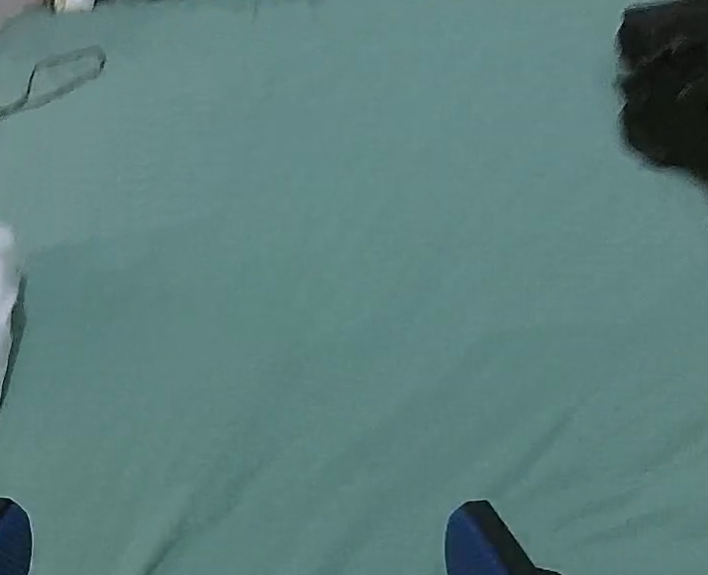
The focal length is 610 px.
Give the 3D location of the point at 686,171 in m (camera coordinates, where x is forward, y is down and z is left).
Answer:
(0.531, -0.119, -0.329)

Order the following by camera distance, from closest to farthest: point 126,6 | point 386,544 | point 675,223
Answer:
point 386,544
point 675,223
point 126,6

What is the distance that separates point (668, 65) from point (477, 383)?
0.448 meters

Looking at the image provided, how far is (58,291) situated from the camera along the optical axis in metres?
0.472

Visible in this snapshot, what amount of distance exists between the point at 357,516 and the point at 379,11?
0.868 m

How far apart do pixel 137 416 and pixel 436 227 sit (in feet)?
0.902

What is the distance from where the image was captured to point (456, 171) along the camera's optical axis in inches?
21.99

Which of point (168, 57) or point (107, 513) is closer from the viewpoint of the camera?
point (107, 513)

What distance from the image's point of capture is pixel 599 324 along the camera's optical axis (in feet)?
1.331

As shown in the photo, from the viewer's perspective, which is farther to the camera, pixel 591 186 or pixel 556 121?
pixel 556 121

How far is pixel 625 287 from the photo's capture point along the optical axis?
431 mm

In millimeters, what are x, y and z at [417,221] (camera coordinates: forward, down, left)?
(503, -54, -53)

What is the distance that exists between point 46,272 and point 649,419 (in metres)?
0.489

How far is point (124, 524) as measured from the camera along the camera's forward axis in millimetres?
313

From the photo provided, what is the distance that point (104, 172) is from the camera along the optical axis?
0.616m

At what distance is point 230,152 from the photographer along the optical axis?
0.616m

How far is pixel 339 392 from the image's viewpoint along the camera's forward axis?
14.89 inches

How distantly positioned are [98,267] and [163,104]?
1.079 ft

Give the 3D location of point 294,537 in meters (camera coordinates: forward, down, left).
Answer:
(0.305, 0.132, 0.029)

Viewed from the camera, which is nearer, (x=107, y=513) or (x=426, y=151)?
(x=107, y=513)

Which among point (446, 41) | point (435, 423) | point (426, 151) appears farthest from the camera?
point (446, 41)

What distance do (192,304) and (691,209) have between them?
445 millimetres

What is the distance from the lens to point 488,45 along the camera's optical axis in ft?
2.645
